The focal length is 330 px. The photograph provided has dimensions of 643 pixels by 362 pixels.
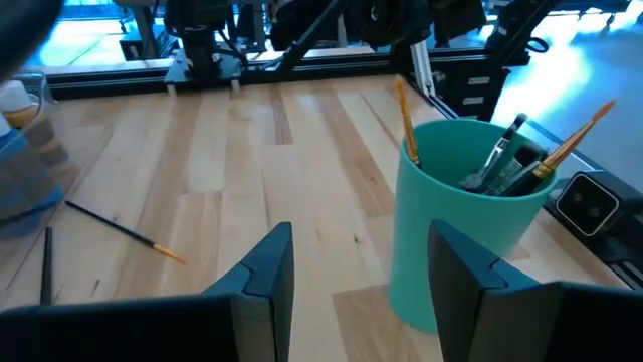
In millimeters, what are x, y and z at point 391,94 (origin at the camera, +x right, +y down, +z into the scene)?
(114, -151, 545)

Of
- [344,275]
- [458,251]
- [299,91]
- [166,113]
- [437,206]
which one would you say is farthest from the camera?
[299,91]

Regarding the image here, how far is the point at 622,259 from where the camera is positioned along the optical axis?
26.7 cm

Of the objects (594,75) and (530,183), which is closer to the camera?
(530,183)

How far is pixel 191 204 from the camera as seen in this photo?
0.33 metres

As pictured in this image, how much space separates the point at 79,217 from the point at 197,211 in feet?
0.37

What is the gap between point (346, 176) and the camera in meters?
0.36

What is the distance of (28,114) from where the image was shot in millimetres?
315

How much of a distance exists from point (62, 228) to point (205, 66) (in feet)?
1.15

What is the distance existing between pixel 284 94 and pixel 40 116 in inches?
12.76

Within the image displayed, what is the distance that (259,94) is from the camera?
1.790 feet

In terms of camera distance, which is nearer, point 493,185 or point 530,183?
point 530,183

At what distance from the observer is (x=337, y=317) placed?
0.766 ft

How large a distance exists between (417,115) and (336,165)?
7.19 inches

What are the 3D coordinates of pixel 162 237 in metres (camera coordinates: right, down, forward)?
(-0.146, 0.049, 0.293)

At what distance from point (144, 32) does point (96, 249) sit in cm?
171.4

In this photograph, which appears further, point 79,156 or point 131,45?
point 131,45

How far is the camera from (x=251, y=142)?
423mm

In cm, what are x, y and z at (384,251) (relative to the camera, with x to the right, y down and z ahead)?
(5.2, 5.8, 28.1)

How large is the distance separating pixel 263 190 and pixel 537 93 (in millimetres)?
2939

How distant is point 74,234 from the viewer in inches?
11.68

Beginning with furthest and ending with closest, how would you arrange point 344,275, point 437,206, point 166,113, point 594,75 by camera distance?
point 594,75 > point 166,113 > point 344,275 > point 437,206

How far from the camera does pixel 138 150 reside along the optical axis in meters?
0.41
